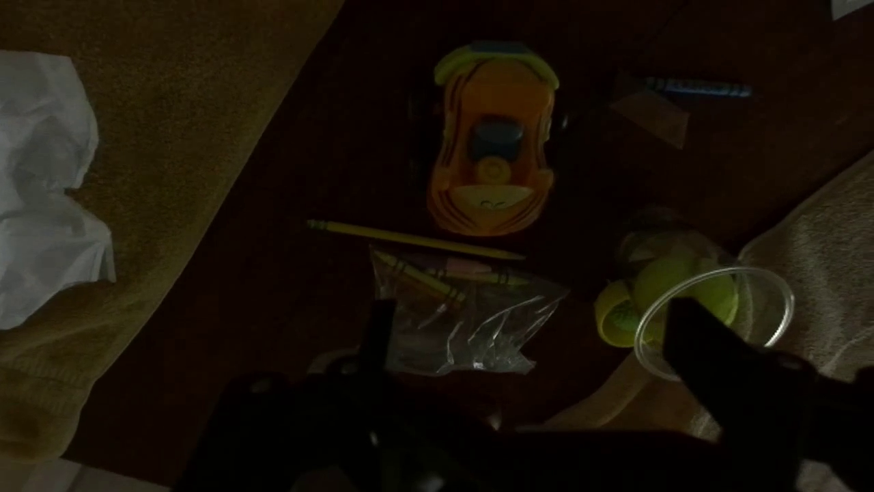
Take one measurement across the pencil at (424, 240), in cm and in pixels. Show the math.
Real span ≈ 16.9 cm
Endpoints: (307, 222), (524, 257)
Span in the image = √((524 − 307)² + (257 − 222)²) = 220 px
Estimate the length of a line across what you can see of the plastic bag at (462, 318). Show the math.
Real span ≈ 8.8 cm
Endpoints: (455, 370), (470, 260)
Span in the image = √((470 − 455)² + (370 − 260)²) = 111 px
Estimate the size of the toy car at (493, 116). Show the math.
Real span ≈ 11.5 cm
Endpoints: (487, 235), (498, 42)
Span in the image = √((498 − 487)² + (235 − 42)²) = 193 px
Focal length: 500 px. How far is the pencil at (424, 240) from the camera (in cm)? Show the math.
Depth = focal length × real span ÷ span in the image = 500 × 16.9 ÷ 220 = 38.4 cm
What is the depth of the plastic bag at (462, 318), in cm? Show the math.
Depth = focal length × real span ÷ span in the image = 500 × 8.8 ÷ 111 = 39.6 cm
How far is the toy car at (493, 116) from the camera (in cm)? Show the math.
Depth = focal length × real span ÷ span in the image = 500 × 11.5 ÷ 193 = 29.8 cm
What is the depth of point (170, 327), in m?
0.430
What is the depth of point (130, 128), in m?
0.319
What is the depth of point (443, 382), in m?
0.470
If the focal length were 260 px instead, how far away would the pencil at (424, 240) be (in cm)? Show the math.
Depth = focal length × real span ÷ span in the image = 260 × 16.9 ÷ 220 = 20.0 cm
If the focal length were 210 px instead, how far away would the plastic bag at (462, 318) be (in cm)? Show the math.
Depth = focal length × real span ÷ span in the image = 210 × 8.8 ÷ 111 = 16.6 cm
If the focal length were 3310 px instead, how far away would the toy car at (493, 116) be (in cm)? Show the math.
Depth = focal length × real span ÷ span in the image = 3310 × 11.5 ÷ 193 = 197.2 cm
